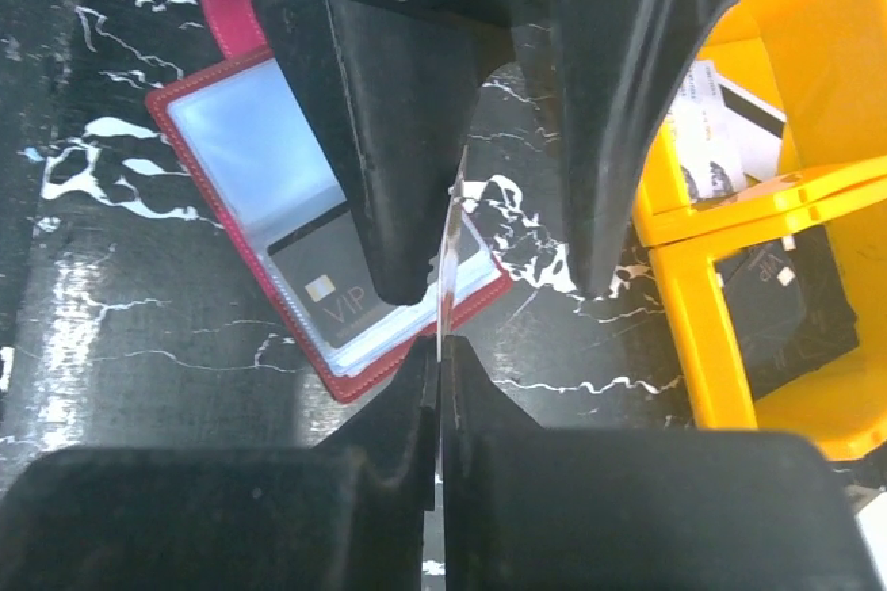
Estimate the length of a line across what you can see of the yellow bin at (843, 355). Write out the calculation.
Physical size ≈ 12.0 cm
Edges: (797, 209), (873, 448)
Size in pixels = √((873 - 797)² + (448 - 209)²) = 251 px
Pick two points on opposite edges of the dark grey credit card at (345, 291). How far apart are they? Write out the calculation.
Physical size ≈ 5.4 cm
Edges: (304, 224), (368, 328)
Size in pixels = √((368 - 304)² + (328 - 224)²) = 122 px
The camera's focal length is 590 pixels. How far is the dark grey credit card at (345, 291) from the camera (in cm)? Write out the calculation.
Distance = focal length · physical size / size in pixels = 590 · 5.4 / 122 = 26.1 cm
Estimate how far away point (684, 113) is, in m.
0.354
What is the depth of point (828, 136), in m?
0.370
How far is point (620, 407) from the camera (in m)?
0.320
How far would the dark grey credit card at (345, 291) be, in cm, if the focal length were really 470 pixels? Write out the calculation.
Distance = focal length · physical size / size in pixels = 470 · 5.4 / 122 = 20.8 cm
